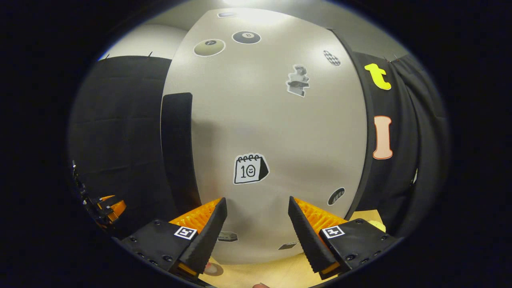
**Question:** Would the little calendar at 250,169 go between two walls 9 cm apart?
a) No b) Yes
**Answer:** b

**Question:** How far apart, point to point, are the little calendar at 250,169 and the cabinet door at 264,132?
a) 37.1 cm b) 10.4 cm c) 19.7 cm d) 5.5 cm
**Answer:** d

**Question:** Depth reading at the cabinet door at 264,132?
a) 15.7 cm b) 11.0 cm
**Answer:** a

